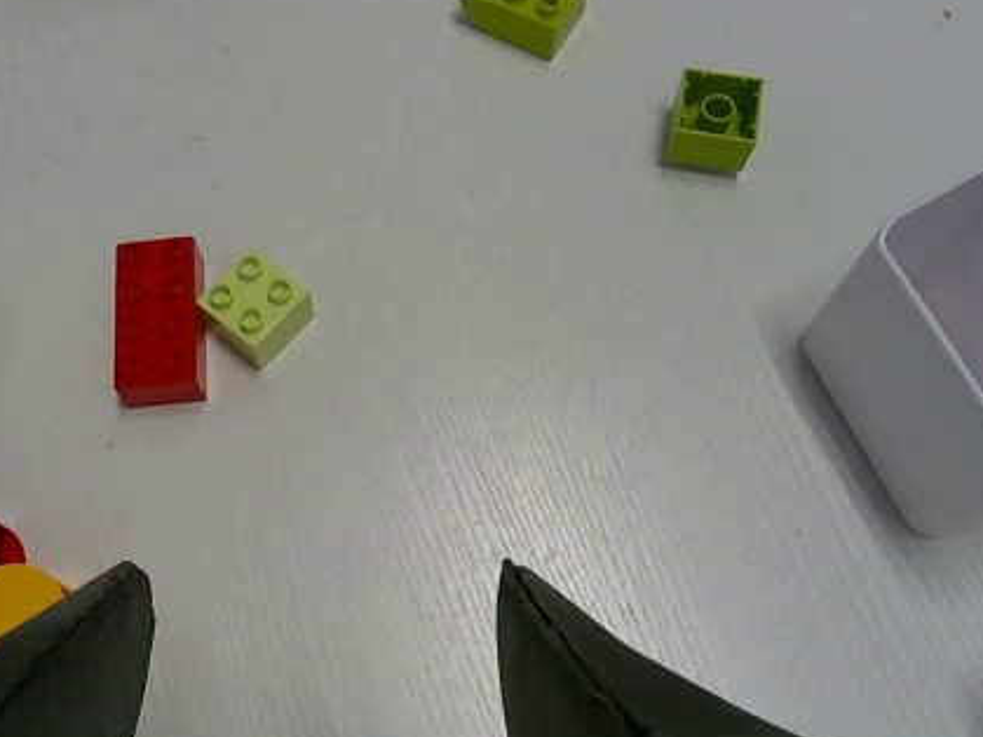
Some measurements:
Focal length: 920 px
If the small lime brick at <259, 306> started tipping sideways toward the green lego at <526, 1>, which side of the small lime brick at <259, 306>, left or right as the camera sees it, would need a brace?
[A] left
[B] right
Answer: B
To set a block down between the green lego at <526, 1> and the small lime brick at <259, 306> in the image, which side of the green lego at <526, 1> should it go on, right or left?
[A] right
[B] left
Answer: B
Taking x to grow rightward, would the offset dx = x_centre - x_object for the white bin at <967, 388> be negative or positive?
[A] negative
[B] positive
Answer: A
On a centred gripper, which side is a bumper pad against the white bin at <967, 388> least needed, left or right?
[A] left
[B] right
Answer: A
